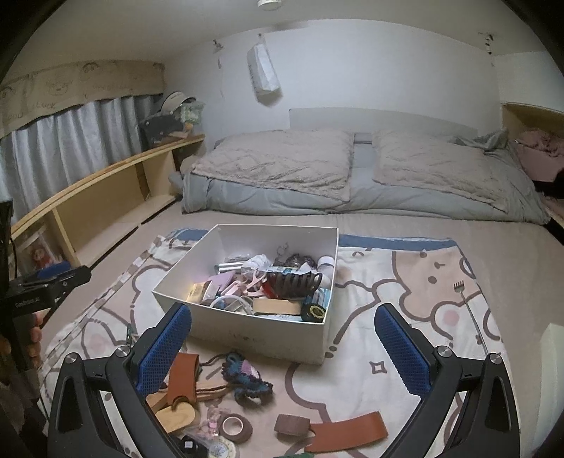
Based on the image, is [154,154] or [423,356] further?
[154,154]

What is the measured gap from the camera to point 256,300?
1.248ft

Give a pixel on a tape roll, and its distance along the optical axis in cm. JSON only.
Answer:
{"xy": [237, 427], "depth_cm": 20.8}

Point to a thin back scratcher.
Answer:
(471, 313)

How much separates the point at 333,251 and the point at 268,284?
174mm

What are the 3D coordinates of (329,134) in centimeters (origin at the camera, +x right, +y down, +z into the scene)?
(22.4, -53.0, 95.7)

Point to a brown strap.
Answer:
[347, 431]

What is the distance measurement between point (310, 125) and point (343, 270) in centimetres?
90.3

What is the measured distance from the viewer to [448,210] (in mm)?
680

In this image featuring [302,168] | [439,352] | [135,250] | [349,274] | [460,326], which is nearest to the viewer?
[439,352]

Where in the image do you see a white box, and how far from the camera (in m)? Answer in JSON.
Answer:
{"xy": [254, 336], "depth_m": 0.306}

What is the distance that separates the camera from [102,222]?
805mm

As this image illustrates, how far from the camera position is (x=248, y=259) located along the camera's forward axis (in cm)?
51.4

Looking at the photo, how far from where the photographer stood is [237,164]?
87.5 centimetres

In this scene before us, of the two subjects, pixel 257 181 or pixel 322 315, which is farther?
pixel 257 181

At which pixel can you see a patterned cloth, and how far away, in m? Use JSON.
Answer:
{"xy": [405, 282], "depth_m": 0.447}

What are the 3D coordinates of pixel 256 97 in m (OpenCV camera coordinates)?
(-0.155, -0.835, 1.037)

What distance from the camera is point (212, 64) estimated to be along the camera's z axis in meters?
0.94

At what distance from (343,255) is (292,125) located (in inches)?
35.04

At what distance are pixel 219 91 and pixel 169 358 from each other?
1411 mm

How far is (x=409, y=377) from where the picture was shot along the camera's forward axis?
0.07 meters

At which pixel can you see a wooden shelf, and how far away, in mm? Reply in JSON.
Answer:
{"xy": [105, 194], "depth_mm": 807}

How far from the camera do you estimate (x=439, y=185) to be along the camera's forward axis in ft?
2.29
